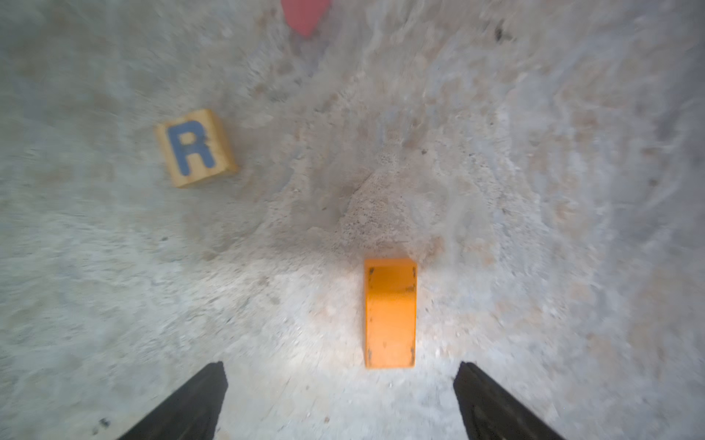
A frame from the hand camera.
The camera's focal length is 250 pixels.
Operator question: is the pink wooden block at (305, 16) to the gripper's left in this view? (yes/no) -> Yes.
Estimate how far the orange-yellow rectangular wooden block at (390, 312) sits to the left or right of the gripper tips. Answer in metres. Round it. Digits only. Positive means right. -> 0.03
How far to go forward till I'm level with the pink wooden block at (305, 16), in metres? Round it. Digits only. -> 0.10
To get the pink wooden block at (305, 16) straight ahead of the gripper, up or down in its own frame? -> up
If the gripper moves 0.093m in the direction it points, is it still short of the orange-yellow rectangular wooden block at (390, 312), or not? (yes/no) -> No.
